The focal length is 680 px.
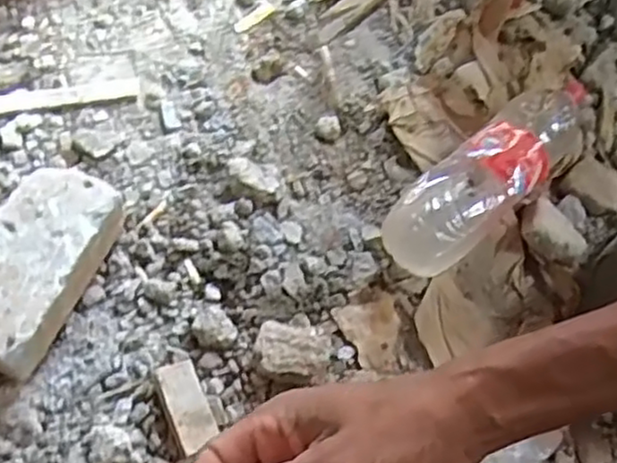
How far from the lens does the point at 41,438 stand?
2.099 feet

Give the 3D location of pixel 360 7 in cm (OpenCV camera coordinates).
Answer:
(6.8, -29.2, 89.8)

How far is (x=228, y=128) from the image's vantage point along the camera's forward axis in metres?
0.814

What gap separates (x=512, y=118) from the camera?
82.0 cm

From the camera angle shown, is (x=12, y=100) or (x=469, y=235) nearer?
(x=469, y=235)

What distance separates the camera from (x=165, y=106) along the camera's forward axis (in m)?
0.834

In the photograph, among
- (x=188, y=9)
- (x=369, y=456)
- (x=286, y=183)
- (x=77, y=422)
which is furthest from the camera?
(x=188, y=9)

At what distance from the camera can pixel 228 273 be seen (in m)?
0.727

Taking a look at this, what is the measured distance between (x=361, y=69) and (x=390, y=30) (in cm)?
7.5

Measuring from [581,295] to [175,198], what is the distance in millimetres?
462

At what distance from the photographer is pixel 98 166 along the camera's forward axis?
0.787 metres

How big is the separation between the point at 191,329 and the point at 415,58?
1.500ft

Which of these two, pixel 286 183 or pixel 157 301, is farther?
pixel 286 183

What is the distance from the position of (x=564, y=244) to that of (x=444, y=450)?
50.6 cm

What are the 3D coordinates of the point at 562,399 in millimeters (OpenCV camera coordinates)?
(116, 77, 310)

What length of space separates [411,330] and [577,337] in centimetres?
40.8

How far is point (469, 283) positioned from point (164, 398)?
1.121ft

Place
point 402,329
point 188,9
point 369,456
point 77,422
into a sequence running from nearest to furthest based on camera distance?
point 369,456 → point 77,422 → point 402,329 → point 188,9

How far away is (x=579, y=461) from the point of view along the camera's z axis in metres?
0.679

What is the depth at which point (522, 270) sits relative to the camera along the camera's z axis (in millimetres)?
741

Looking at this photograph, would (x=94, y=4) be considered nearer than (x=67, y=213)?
No

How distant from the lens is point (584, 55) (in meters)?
0.897

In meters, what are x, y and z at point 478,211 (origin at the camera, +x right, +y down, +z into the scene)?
(0.175, -0.020, 0.703)
